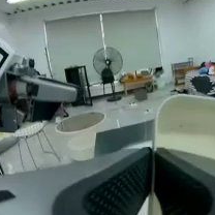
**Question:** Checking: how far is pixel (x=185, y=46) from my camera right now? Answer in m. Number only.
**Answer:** 4.51

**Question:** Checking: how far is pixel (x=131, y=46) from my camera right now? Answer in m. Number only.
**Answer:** 4.66

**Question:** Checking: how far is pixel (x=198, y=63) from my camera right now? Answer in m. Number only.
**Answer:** 4.29

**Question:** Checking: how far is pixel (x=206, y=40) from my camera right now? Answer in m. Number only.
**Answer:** 3.57

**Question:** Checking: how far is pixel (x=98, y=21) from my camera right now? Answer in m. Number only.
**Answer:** 4.46

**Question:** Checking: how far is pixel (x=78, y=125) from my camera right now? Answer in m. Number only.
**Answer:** 2.31

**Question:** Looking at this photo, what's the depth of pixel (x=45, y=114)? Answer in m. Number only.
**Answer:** 0.36

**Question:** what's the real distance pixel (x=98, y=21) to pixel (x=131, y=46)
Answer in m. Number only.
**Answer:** 1.33

